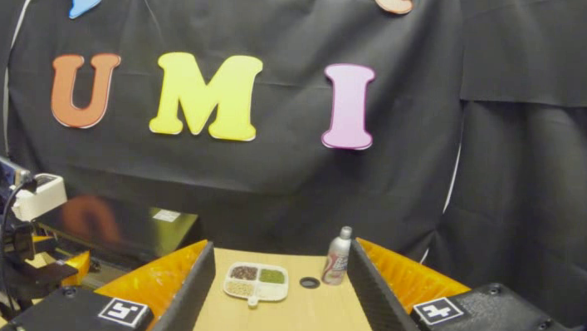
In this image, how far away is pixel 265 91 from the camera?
2.510 ft

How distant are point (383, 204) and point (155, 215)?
68.9cm

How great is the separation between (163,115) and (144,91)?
4.53 inches

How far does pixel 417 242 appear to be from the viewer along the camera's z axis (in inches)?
34.93

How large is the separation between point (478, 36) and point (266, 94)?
2.728 ft

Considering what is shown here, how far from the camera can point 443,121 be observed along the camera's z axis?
31.98 inches

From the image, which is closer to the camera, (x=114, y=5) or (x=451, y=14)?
(x=114, y=5)

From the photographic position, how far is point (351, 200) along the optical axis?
0.840 metres

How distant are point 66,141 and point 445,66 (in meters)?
1.355

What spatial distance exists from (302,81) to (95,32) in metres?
0.761

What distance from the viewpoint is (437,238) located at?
33.63 inches

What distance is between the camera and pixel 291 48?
29.47 inches

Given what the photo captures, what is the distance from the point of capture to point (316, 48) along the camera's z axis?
29.57 inches

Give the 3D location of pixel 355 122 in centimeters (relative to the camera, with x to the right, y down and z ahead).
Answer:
(19.3, -14.6, 79.2)

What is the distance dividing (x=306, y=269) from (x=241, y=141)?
1.528 feet

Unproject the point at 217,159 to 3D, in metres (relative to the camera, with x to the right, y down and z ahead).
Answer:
(-0.233, -0.019, 0.786)

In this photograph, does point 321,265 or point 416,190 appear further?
point 416,190

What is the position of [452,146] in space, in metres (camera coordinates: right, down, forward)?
(0.567, -0.062, 0.822)

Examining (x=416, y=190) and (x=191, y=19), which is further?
(x=416, y=190)

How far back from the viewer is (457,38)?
76.9cm

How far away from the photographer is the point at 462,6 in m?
0.732
